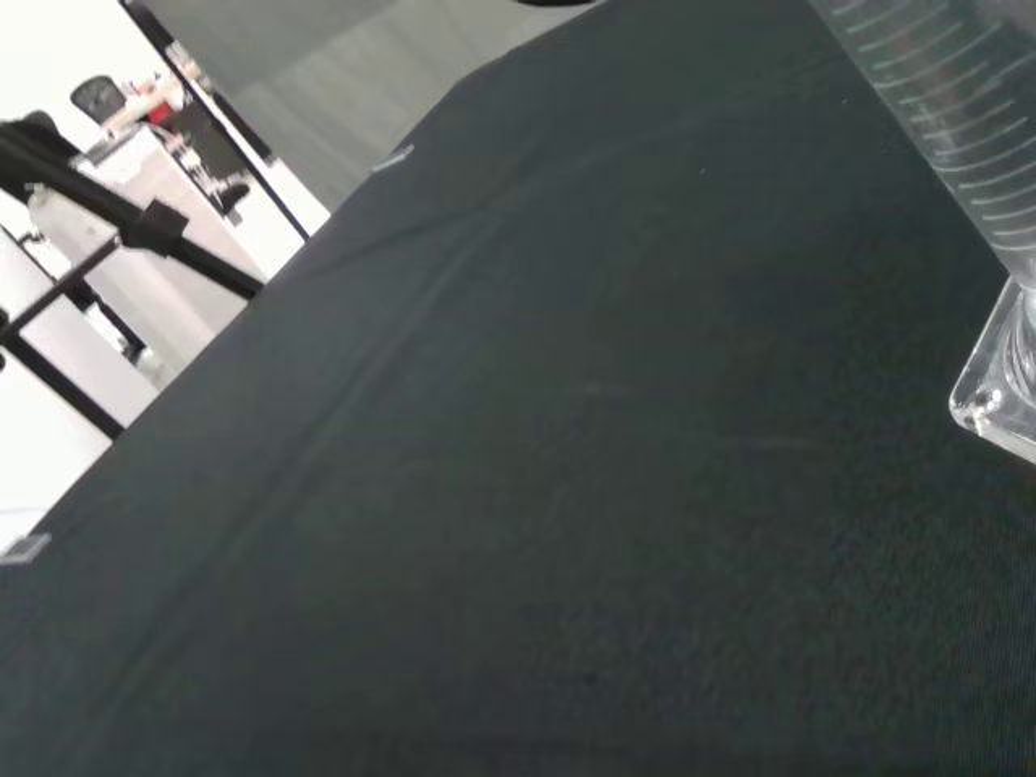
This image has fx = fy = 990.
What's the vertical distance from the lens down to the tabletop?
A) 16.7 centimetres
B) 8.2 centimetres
A) 16.7 centimetres

